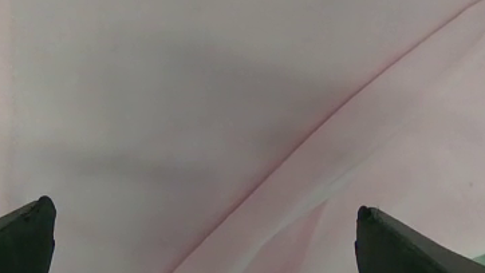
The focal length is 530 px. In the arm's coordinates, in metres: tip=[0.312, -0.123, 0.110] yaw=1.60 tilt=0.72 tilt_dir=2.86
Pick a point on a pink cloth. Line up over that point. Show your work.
Pink cloth: at (236, 36)
Spot straight below the gripper: (157, 148)
Gap right in the image ≈ 0.037 m
Gap up in the image ≈ 0.051 m
Image right, in the arm's axes = (cos(yaw), sin(yaw)) = (cos(1.60), sin(1.60)) = (-0.029, 1.000)
Image up, in the arm's axes = (-sin(yaw), cos(yaw)) = (-1.000, -0.029)
Move = gap right · image right + gap up · image up = 0.037 · (-0.029, 1.000) + 0.051 · (-1.000, -0.029) = (-0.052, 0.036) m
New position = tip + move = (0.312, -0.123) + (-0.052, 0.036) = (0.260, -0.087) m
Distance to move = √((-0.052)² + 0.036²) = 0.063 m
Lined up before the move (within 0.02 m)? 0.063 ≥ 0.02, so no
